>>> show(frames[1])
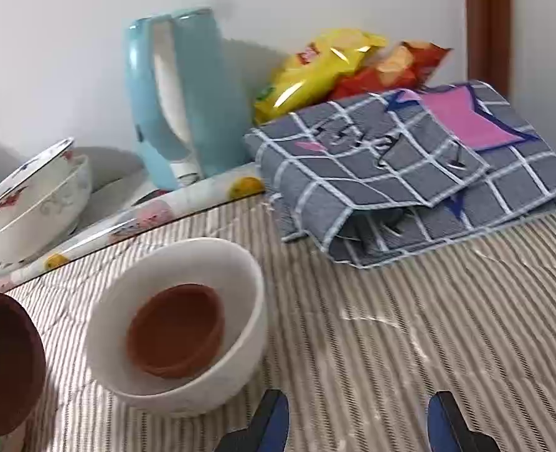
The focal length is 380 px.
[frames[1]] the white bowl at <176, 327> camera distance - 24.1 cm
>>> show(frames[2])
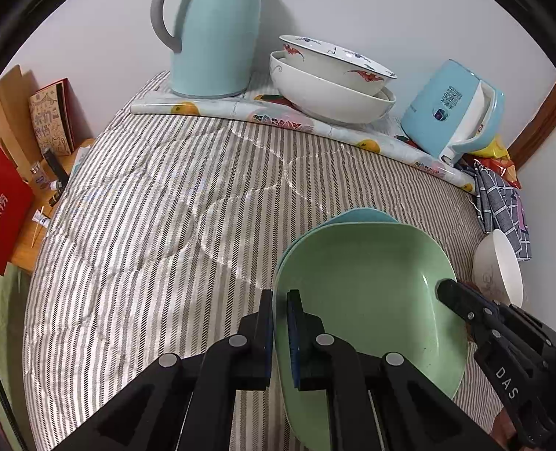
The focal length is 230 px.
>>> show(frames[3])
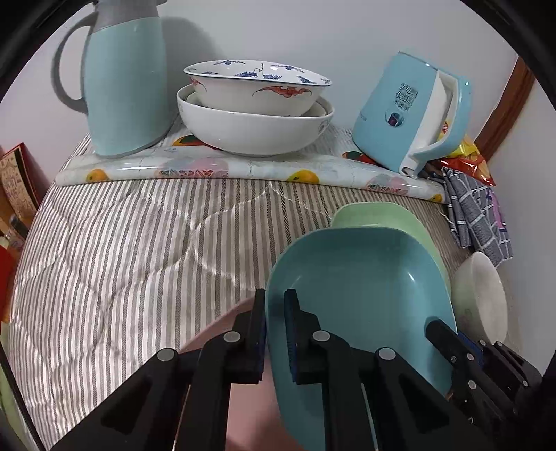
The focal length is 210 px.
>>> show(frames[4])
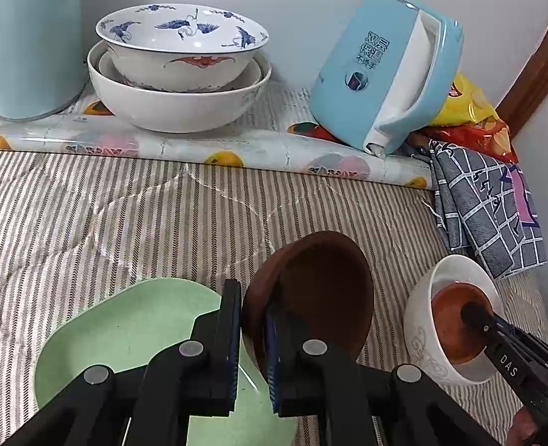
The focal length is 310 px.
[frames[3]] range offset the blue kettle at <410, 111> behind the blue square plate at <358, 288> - 7.0 cm
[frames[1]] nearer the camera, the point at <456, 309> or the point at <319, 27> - The point at <456, 309>
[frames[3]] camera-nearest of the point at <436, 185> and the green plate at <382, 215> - The green plate at <382, 215>
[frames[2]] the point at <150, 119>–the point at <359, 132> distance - 28.0 cm
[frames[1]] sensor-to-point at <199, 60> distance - 38.2 cm
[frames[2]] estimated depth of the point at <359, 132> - 28.0 cm
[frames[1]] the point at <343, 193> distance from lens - 26.7 cm
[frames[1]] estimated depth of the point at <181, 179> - 42.0 cm
